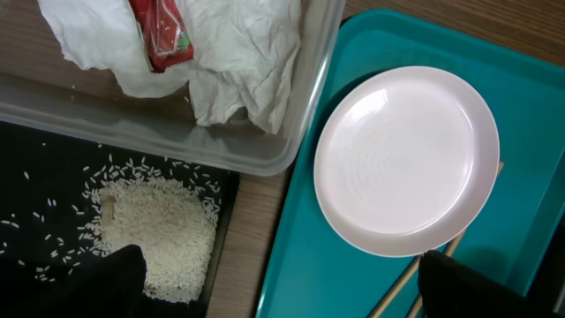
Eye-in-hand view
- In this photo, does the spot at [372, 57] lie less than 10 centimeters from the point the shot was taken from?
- no
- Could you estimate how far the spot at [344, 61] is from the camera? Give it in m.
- It's roughly 0.27 meters from the lens.
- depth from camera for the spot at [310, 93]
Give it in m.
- 0.18 meters.
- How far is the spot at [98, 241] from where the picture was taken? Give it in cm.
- Its depth is about 27 centimeters.
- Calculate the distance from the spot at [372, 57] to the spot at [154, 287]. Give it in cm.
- Approximately 31 centimeters.
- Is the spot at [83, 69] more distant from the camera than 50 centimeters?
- no
